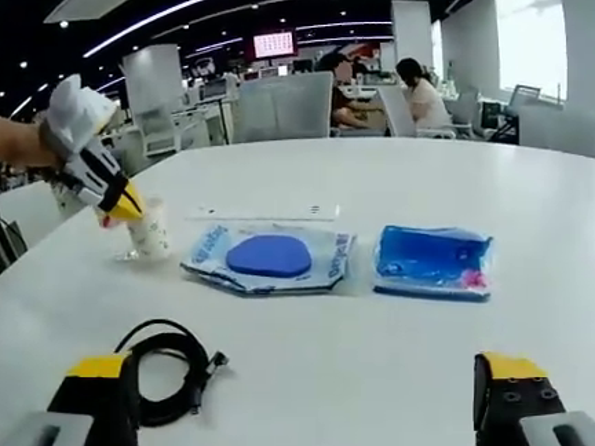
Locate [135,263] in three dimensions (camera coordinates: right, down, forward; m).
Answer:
(-0.262, 0.065, 0.418)

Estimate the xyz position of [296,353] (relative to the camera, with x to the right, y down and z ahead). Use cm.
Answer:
(-0.1, 12.1, 25.3)

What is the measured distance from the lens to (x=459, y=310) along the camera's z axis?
0.876ft

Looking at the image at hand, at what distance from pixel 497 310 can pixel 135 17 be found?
565.9 centimetres

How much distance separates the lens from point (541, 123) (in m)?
1.038

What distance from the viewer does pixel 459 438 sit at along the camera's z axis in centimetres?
15.0

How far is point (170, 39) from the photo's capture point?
4.953 metres

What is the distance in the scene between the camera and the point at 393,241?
1.054ft

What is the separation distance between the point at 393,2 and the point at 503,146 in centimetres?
533.8

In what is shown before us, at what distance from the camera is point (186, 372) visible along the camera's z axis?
23.9 centimetres

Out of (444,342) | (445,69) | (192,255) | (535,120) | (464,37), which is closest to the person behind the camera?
(444,342)

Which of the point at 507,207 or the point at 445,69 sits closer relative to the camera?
the point at 507,207

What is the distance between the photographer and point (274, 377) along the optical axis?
231 mm

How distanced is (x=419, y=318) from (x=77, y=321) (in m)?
0.432

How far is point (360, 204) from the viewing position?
20.18 inches

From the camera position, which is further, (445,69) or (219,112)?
(445,69)

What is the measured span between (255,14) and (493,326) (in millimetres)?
6501

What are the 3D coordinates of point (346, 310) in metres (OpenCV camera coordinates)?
(0.052, 0.092, 0.295)

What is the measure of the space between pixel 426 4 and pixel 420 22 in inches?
18.12

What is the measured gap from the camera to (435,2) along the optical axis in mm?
3995

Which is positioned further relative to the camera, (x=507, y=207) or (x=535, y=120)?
(x=535, y=120)

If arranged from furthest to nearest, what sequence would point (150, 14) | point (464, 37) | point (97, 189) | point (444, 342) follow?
point (464, 37) → point (150, 14) → point (97, 189) → point (444, 342)

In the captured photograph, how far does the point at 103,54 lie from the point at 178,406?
22.486 ft
